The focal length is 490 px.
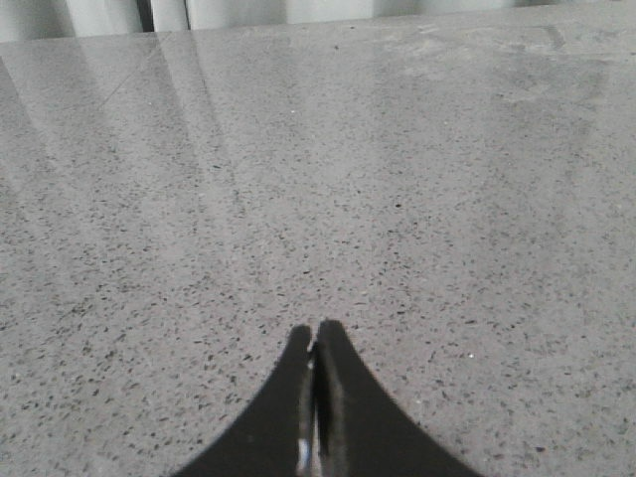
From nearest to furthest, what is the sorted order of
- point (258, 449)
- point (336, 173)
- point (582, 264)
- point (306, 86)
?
point (258, 449) < point (582, 264) < point (336, 173) < point (306, 86)

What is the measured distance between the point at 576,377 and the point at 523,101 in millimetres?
254

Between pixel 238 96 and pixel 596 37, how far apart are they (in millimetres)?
356

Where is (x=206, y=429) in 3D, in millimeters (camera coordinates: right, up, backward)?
(-37, -70, -170)

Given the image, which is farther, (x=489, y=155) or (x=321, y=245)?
(x=489, y=155)

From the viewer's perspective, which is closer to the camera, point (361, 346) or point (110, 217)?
point (361, 346)

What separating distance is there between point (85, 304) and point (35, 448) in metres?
0.070

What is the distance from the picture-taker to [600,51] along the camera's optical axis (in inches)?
17.76

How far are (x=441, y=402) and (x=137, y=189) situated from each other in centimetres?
22.2

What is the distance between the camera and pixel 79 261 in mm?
251

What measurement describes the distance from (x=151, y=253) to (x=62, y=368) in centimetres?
7.2

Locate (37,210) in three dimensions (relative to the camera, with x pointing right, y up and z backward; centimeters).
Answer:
(-16.6, 1.0, -29.5)

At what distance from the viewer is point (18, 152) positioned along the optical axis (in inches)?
14.23

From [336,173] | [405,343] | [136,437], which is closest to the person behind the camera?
[136,437]

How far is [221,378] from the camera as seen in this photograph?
0.187 meters

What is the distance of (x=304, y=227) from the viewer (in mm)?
261

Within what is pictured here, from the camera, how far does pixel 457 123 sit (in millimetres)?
350

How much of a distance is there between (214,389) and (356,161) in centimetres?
18.0

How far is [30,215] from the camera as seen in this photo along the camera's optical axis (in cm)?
29.1

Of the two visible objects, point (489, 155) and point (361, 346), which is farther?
point (489, 155)

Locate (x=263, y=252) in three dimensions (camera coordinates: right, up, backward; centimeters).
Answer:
(-2.6, -1.3, -24.7)

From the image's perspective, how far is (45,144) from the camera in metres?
0.370

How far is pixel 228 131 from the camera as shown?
0.366 m
